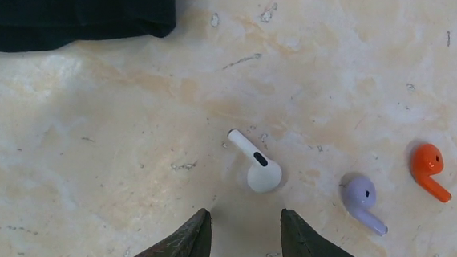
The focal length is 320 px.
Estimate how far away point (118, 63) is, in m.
0.142
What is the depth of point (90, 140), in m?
0.144
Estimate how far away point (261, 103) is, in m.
0.150
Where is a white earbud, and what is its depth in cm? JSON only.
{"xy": [265, 173], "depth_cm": 15.3}
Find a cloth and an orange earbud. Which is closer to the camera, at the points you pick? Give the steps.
Cloth: pixel (46, 12), depth ≈ 11.5 cm
Orange earbud: pixel (426, 159), depth ≈ 15.0 cm
Comparison: 11.5 < 15.0
Closer: cloth
